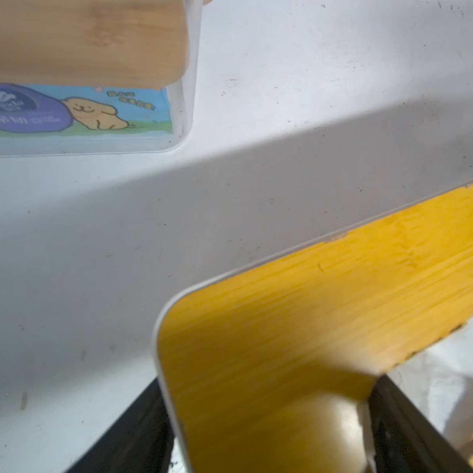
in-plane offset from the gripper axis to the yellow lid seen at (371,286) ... right 3 centimeters, then up 3 centimeters
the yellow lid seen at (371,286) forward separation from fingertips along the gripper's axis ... 1 centimeter
